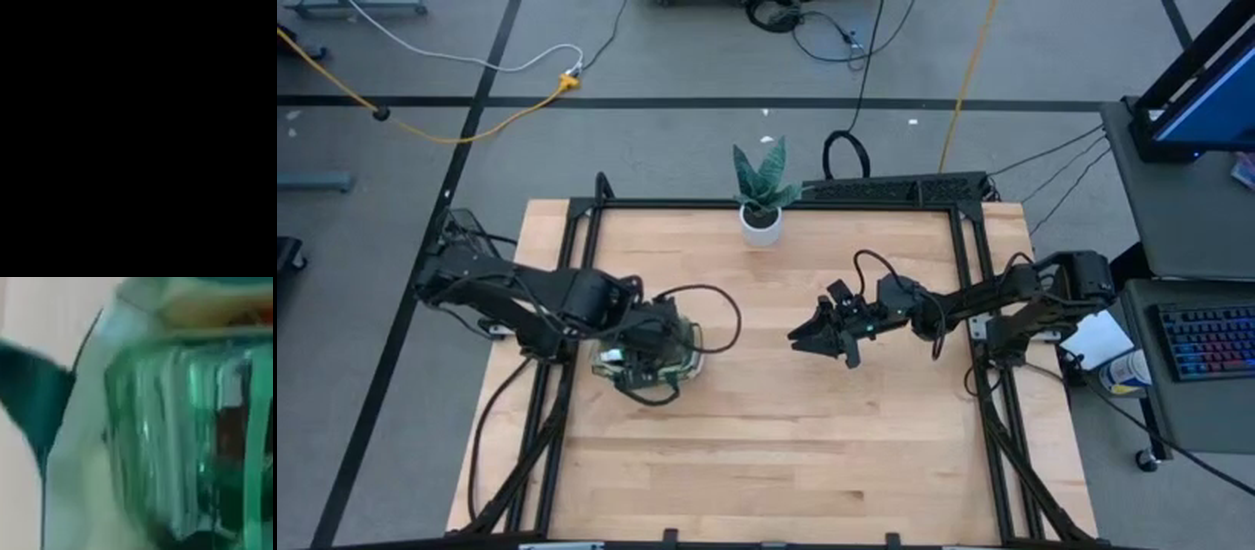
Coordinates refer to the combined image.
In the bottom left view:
[request] camera to the point at [7, 500] distance pls
[cm]
[reply] The distance from the camera to the point at [7, 500] is 33.6 centimeters.
[request] Depth to the point at [25, 466], please. [cm]
[reply] From where the picture was taken, the point at [25, 466] is about 32.9 centimeters away.
[request] Please tell me the depth of the point at [31, 294] as seen from the camera. [cm]
[reply] The distance between the lens and the point at [31, 294] is 31.6 centimeters.
[request] Camera distance of the point at [5, 437], in cm?
[reply] The camera sees the point at [5, 437] at a depth of 33.1 centimeters.
[request] depth from camera for the point at [35, 306]
[cm]
[reply] From the viewpoint of this photo, the point at [35, 306] is 31.6 centimeters away.
[request] How far is the point at [17, 483] from me, looking through this camera, in cm?
[reply] From where the picture was taken, the point at [17, 483] is about 33.2 centimeters away.
[request] Please estimate how far the point at [31, 294] lies from the point at [35, 306]. [cm]
[reply] The real-world distance between the point at [31, 294] and the point at [35, 306] is approximately 0.6 centimeters.
